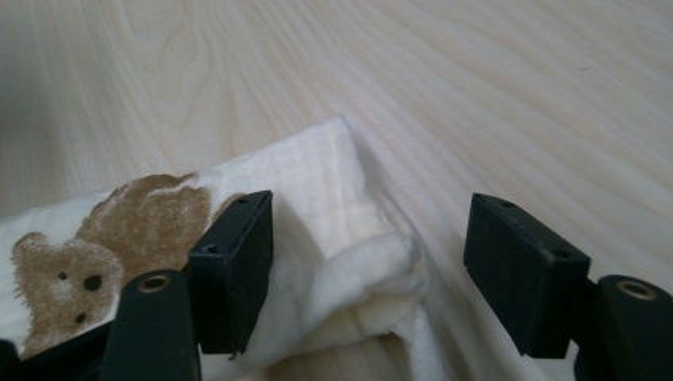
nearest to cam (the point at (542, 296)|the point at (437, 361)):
the point at (542, 296)
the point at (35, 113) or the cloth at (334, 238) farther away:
the point at (35, 113)
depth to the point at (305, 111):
14.2 cm
